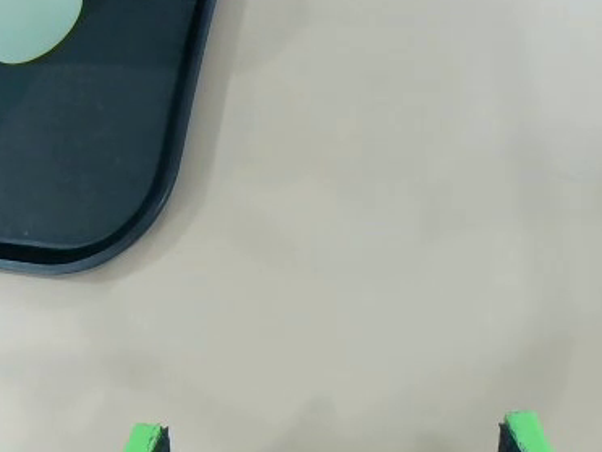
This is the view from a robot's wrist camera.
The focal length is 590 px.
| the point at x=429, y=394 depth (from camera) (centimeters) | 25.1 |
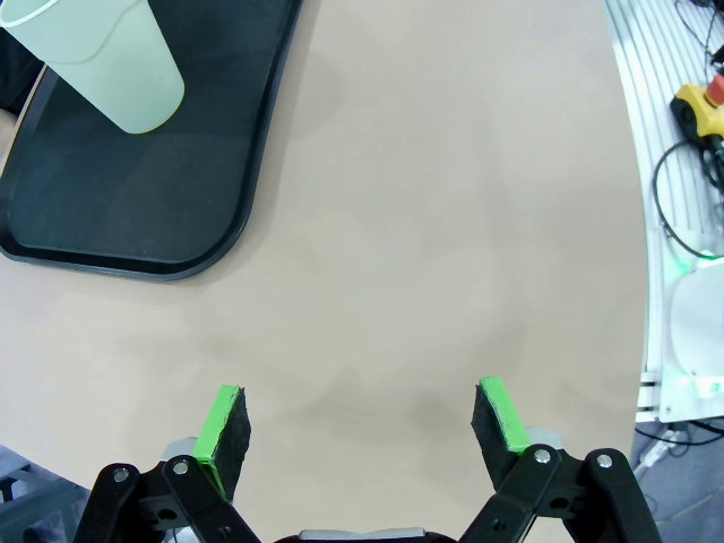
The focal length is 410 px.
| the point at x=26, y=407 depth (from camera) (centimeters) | 24.8 |
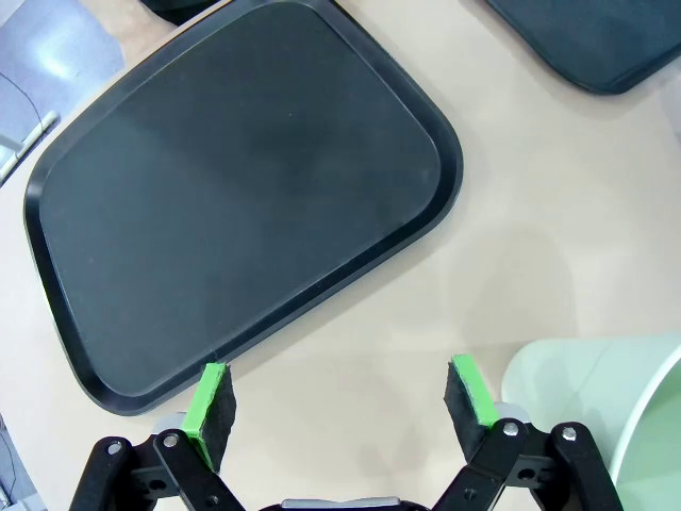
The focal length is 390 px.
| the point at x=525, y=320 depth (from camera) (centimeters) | 24.0 |
